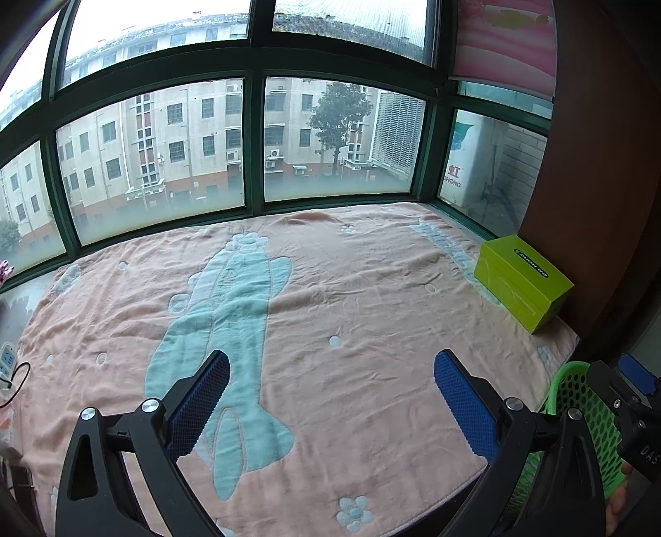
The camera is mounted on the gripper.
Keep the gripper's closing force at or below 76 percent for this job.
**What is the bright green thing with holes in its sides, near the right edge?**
It is a green plastic basket.

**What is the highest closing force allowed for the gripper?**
The closing force may be at most 76 percent.

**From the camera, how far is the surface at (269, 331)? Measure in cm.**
Maybe 37.0 cm.

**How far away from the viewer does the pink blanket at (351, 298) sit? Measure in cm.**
It's 44.3 cm away.

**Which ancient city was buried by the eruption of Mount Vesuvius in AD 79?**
Pompeii was buried by that eruption.

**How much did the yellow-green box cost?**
I can't tell what the box cost from the photo.

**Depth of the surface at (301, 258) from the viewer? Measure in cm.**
Around 53.0 cm.

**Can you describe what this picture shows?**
It shows a pink blanket with a light blue design spread out beside a wide, green-framed window, with a yellow-green box and a green basket on the right, gripper fingers with blue pads in front, and pale buildings outside.

